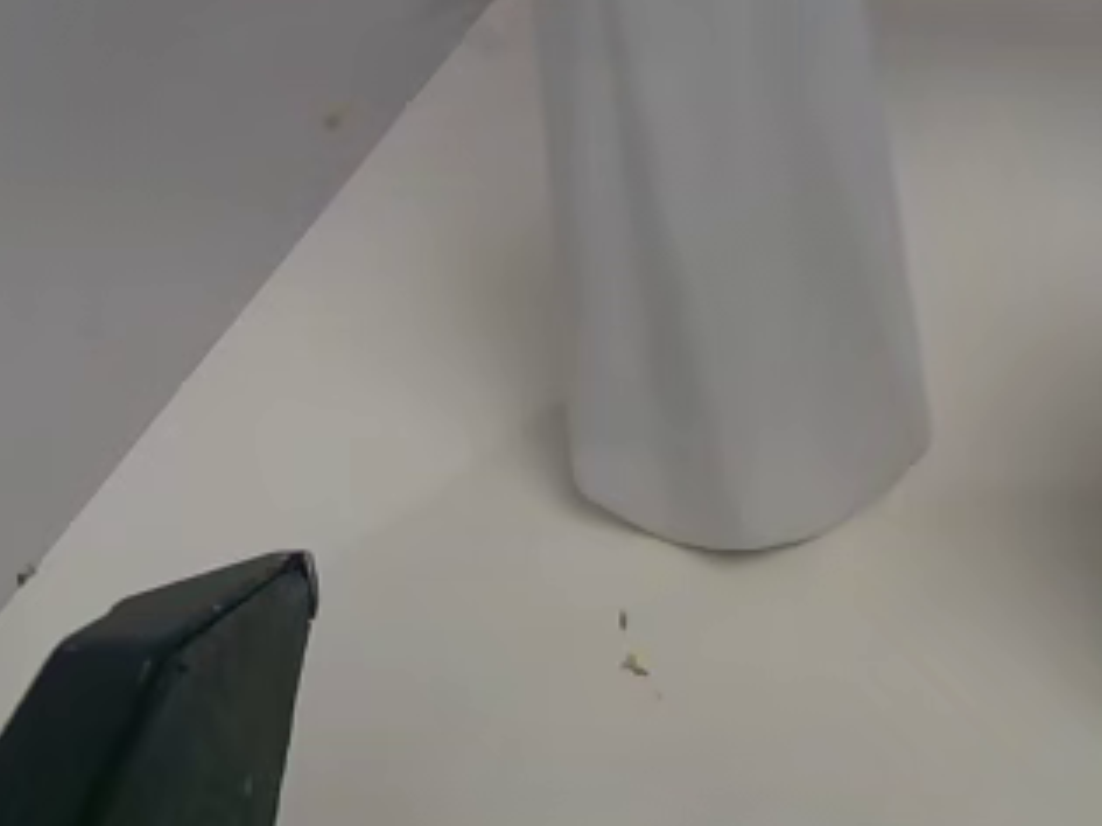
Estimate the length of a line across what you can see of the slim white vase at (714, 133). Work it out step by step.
Physical size ≈ 5.7 cm
Endpoints: (550, 156), (879, 110)
Size in pixels = √((879 − 550)² + (156 − 110)²) = 332 px
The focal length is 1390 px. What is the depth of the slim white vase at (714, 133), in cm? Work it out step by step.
Distance from the camera = focal length × physical size ÷ size in pixels = 1390 × 5.7 ÷ 332 = 23.9 cm
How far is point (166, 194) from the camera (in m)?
0.41
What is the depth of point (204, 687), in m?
0.08
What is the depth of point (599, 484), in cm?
28.8
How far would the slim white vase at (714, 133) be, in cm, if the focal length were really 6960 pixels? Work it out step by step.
Distance from the camera = focal length × physical size ÷ size in pixels = 6960 × 5.7 ÷ 332 = 119.5 cm
